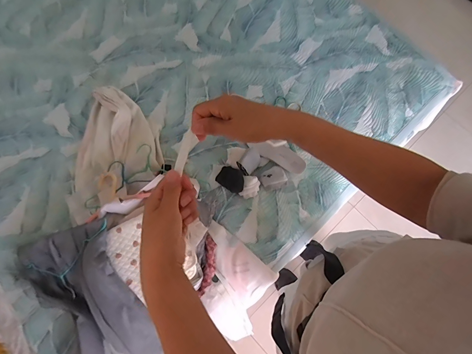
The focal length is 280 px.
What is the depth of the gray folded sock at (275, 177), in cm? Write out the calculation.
Edges: (262, 185), (286, 172)
True span ~ 9.8 cm
Apparent span = sqrt((286 - 262)**2 + (185 - 172)**2) = 27 px
Depth = focal length * true span / apparent span = 280 * 9.8 / 27 = 101.6 cm
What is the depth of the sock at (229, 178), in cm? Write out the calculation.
Edges: (218, 173), (243, 190)
True span ~ 10.6 cm
Apparent span = sqrt((243 - 218)**2 + (190 - 173)**2) = 30 px
Depth = focal length * true span / apparent span = 280 * 10.6 / 30 = 98.9 cm
